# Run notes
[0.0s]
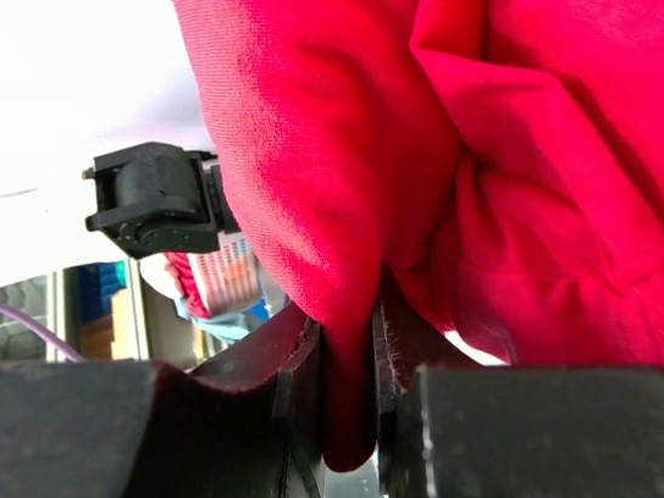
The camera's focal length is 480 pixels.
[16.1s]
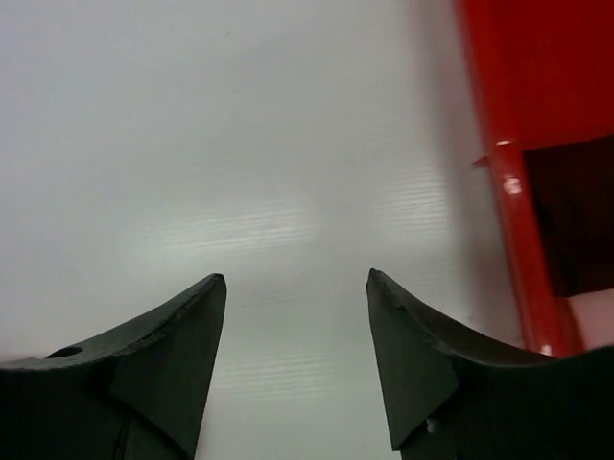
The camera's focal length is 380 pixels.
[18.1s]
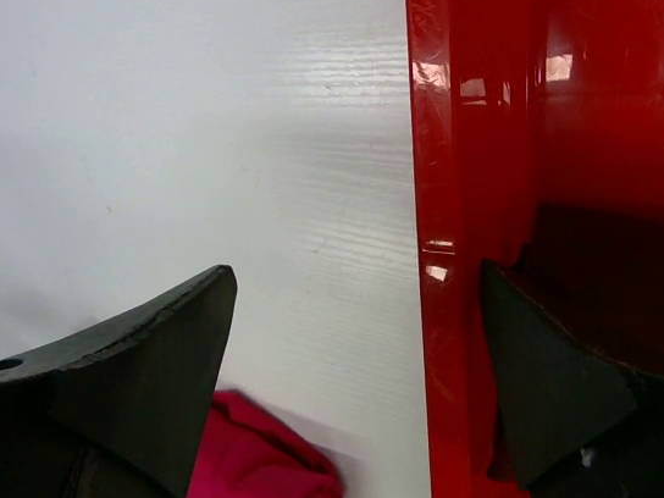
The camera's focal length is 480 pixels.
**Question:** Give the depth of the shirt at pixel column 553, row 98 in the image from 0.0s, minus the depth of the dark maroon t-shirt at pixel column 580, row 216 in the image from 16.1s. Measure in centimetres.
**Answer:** -14.3 cm.

